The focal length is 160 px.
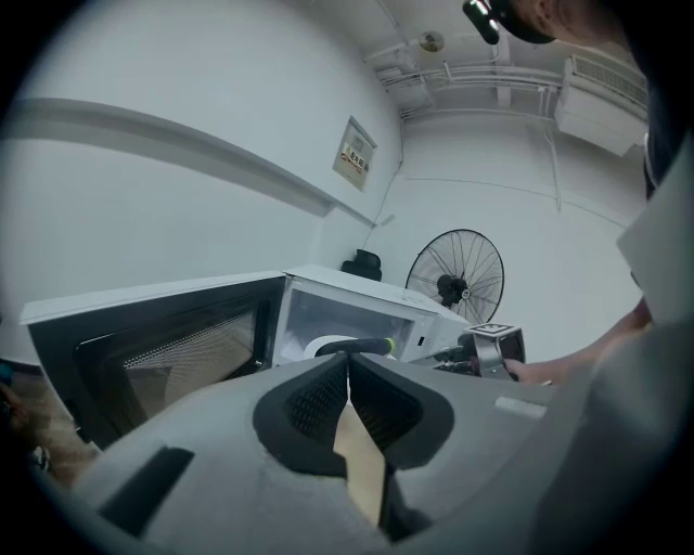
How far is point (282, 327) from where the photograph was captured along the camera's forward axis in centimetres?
35.5

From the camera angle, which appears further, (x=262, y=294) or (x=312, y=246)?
(x=312, y=246)

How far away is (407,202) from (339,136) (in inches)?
39.05

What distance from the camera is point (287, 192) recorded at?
3.494ft

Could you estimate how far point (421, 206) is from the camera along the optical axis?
5.193ft

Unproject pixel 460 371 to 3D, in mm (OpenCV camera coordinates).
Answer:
(137, 115, 155)

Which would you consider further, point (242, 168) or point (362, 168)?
point (362, 168)

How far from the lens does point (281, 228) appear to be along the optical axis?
44.09 inches

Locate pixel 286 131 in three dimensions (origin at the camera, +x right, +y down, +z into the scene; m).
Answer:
(-0.354, -0.867, 0.769)

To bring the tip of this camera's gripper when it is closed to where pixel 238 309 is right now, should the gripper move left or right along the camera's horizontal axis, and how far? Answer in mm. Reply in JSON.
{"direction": "left", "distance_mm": 170}

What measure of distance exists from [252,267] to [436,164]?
6.910 ft

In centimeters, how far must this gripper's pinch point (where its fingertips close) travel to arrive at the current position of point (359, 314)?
53.2

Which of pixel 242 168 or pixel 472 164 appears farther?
pixel 472 164

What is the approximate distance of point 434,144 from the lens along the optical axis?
1497 mm

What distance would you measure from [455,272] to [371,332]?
774mm

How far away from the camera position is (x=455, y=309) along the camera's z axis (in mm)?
985

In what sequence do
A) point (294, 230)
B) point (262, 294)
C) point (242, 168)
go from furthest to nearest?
point (294, 230) → point (242, 168) → point (262, 294)

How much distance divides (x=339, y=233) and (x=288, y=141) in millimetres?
858

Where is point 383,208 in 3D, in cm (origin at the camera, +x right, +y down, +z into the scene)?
(43.7, -76.8, 178.9)

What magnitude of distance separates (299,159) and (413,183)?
4.366 feet

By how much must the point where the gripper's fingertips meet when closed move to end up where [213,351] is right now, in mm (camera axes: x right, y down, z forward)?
(-199, 58, 75)

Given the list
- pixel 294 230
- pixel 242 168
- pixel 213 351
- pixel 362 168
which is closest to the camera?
pixel 213 351

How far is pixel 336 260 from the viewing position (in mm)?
1564

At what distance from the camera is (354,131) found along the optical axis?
1.17 m

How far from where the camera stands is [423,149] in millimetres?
1572

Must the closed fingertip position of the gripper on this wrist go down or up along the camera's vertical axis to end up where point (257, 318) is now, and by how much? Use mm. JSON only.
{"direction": "down", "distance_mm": 28}

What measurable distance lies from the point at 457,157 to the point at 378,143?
88.8cm
